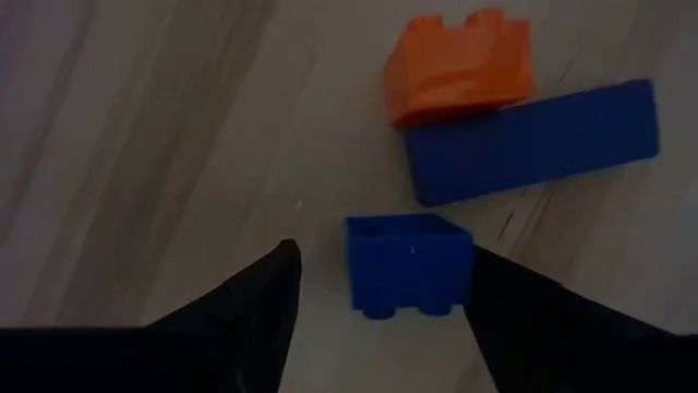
**Question:** Quick one: fingertip distance to the orange block at 458,66?
**Answer:** ~59 millimetres

**Question:** gripper to the long blue block at 534,143: go left or go right?
**Answer:** right

**Question:** How far in front of the tool tip does the long blue block at 534,143 sit along the gripper's axis, ignoring sideways offset?
**Answer:** ~10 millimetres

**Question:** How far off is the small blue block at 409,268 from the hand's fingertips?
**Answer:** ~23 millimetres

**Question:** Measure how far the long blue block at 534,143 sits above or below the gripper's centerline in the wrist view.
**Answer:** up 35 millimetres

